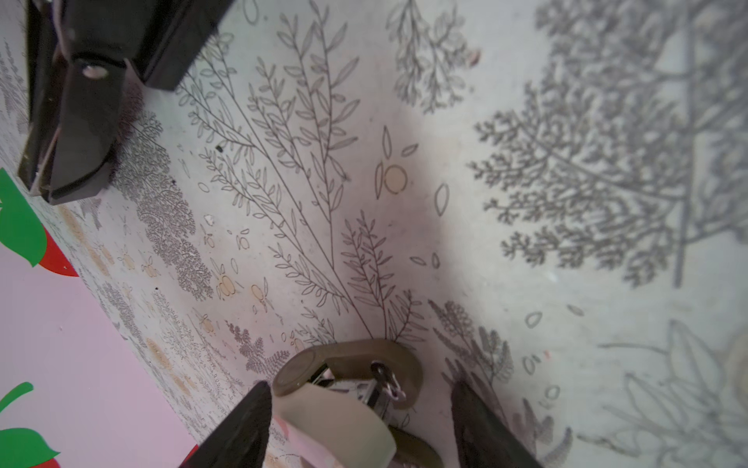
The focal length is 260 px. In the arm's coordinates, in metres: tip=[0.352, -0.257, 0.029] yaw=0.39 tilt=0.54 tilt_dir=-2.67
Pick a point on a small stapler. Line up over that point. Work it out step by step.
Small stapler: at (87, 38)
Where the gripper would land: (373, 376)
Gap right in the picture ≈ -0.087 m
Gap up in the picture ≈ 0.103 m
Picture right, in the arm's axes = (cos(yaw), sin(yaw)) = (cos(0.39), sin(0.39)) = (0.925, 0.380)
Picture up, in the arm's axes = (-sin(yaw), cos(yaw)) = (-0.380, 0.925)
Move = gap right × picture right + gap up × picture up = -0.087 × (0.925, 0.380) + 0.103 × (-0.380, 0.925) = (-0.120, 0.062) m
Goal = tip + move = (0.352, -0.257) + (-0.120, 0.062) = (0.232, -0.195) m
Length of the move = √((-0.120)² + 0.062²) = 0.135 m
Already lined up (within 0.02 m)? 0.135 ≥ 0.02, so no
